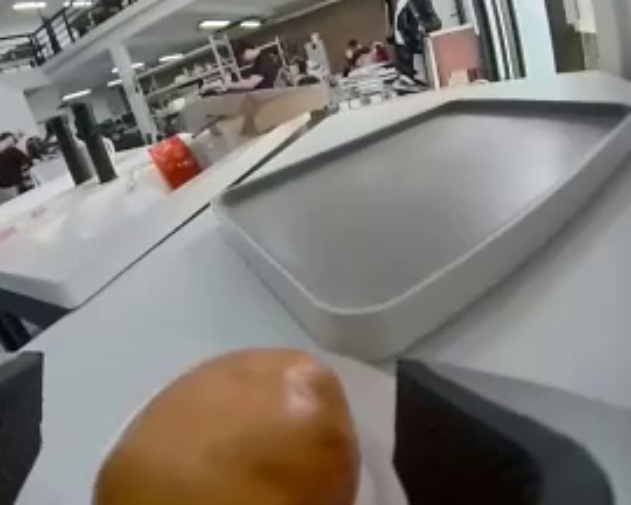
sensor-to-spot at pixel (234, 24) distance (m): 4.655
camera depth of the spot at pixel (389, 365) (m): 0.169
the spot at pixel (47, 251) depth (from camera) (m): 0.343
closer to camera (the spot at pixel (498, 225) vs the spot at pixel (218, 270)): spot at pixel (498, 225)
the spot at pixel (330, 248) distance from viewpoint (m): 0.255
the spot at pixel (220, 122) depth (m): 0.682
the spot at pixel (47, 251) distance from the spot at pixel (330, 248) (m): 0.337
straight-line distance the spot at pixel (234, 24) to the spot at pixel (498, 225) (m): 5.761
